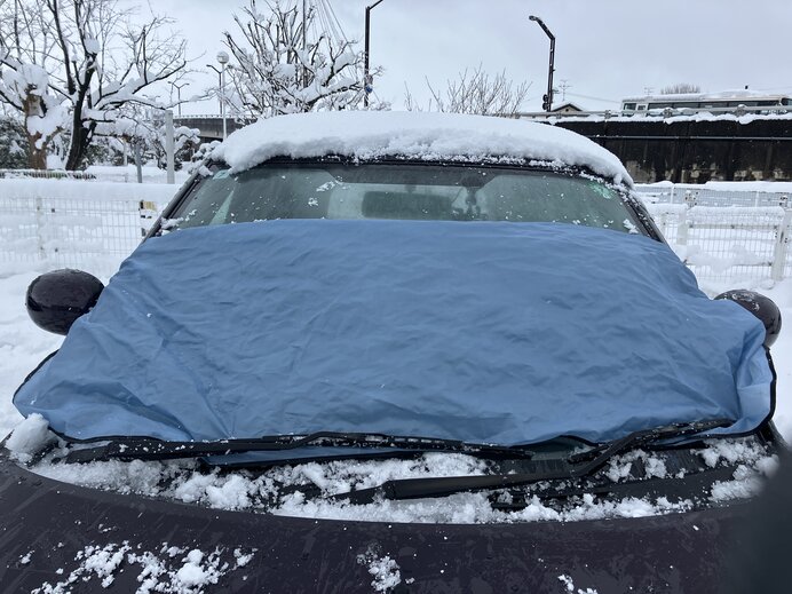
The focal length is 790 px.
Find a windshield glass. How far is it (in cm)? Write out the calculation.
Location: (403, 193)
Edge pixels: (190, 193), (619, 197)
Size in the image = √((619 - 190)² + (197 - 193)²) = 429 px
True size ≈ 107.1 cm
Distance from the camera = focal length · true size / size in the image = 790 · 107.1 / 429 = 197.2 cm
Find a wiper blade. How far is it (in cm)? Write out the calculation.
Location: (280, 445)
Edge pixels: (61, 459), (531, 452)
Size in the image = √((531 - 61)² + (459 - 452)²) = 470 px
True size ≈ 78.9 cm
Distance from the camera = focal length · true size / size in the image = 790 · 78.9 / 470 = 132.6 cm
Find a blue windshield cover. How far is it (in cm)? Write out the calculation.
Location: (404, 334)
Edge pixels: (66, 340), (759, 334)
Size in the image = √((759 - 66)² + (340 - 334)²) = 693 px
True size ≈ 133.6 cm
Distance from the camera = focal length · true size / size in the image = 790 · 133.6 / 693 = 152.3 cm
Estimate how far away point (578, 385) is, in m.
1.431
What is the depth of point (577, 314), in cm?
154.2
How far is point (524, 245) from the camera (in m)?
1.705
